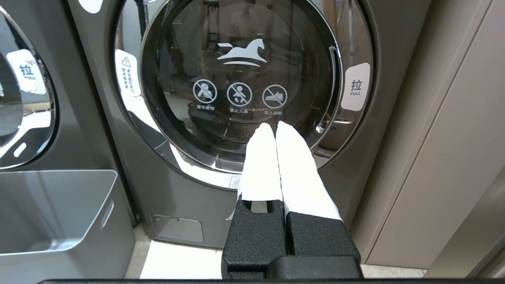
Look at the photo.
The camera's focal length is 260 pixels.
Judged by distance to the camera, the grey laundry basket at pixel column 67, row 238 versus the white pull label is farther.
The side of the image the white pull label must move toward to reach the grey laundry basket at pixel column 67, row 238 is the left.
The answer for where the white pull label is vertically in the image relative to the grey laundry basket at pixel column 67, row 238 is up.
